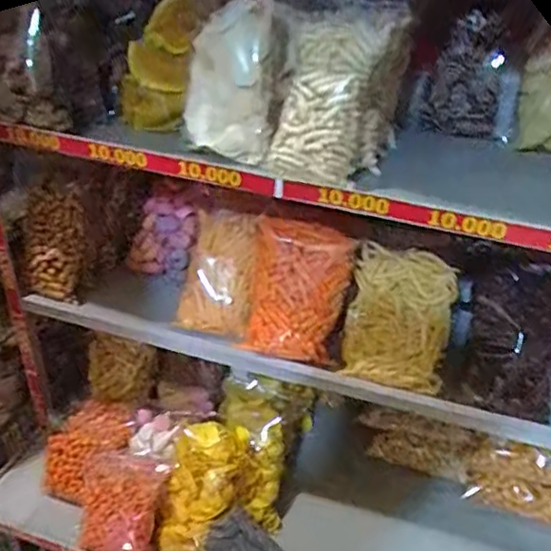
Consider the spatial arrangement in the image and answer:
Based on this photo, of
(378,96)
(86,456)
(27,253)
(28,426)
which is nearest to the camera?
(378,96)

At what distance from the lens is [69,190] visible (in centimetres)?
89.6

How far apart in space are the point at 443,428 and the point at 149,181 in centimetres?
69.6

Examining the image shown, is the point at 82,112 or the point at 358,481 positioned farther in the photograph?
the point at 358,481

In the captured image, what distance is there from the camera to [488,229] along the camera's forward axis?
64.6 cm

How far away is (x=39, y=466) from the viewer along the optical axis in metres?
1.037

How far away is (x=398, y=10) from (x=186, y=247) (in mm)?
547

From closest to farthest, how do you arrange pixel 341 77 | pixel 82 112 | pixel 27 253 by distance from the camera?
1. pixel 341 77
2. pixel 82 112
3. pixel 27 253

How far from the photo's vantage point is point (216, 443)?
0.984 metres

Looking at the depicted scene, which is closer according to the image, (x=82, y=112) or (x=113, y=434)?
(x=82, y=112)

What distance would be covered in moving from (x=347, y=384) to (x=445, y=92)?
18.50 inches

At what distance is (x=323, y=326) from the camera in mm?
867

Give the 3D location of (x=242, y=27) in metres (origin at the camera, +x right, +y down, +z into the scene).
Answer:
(-0.038, -0.288, 0.674)

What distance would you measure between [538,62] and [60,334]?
1038mm

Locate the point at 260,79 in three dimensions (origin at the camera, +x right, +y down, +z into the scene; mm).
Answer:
(-18, -236, 695)

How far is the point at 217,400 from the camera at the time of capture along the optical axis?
1099mm

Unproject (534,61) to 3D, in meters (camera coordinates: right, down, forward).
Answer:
(0.372, -0.307, 0.818)

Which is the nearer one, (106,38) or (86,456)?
(106,38)

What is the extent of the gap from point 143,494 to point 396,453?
1.608 feet

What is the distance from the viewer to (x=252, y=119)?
721 mm

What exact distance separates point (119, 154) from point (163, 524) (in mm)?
630

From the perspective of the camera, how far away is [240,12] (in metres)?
0.666

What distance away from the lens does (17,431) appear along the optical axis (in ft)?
3.671
